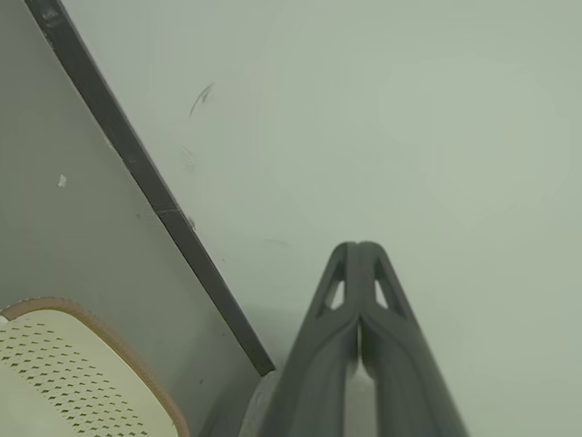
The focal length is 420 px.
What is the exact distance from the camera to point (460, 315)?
2.169ft

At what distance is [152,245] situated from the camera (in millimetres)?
693

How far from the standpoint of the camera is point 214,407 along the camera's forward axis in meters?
0.753

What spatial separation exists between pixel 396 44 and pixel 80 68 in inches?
16.36

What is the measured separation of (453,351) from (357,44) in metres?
0.550

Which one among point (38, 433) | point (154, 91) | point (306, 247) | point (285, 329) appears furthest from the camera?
point (285, 329)

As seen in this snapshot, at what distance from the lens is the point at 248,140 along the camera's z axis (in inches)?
23.15

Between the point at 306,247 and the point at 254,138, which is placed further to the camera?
the point at 306,247

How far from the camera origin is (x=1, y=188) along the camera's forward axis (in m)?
0.504

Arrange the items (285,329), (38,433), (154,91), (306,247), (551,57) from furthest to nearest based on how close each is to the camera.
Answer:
1. (285,329)
2. (306,247)
3. (154,91)
4. (38,433)
5. (551,57)

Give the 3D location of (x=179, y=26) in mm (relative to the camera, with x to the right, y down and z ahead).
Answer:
(-131, -231, 526)

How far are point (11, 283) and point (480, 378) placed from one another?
73.7 cm

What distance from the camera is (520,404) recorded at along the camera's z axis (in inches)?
29.20

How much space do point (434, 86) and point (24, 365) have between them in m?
0.533

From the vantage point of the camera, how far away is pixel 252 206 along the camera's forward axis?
0.653 metres

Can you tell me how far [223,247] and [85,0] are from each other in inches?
15.16

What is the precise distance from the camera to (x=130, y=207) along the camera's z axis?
666 millimetres

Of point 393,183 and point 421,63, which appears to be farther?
point 393,183

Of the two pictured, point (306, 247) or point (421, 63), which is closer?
point (421, 63)

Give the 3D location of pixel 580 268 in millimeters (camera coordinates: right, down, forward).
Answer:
(426, 75, 544)

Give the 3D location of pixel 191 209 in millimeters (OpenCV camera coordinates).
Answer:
(-151, -15, 690)

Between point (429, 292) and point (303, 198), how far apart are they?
0.258 metres

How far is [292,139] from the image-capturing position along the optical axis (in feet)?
1.863
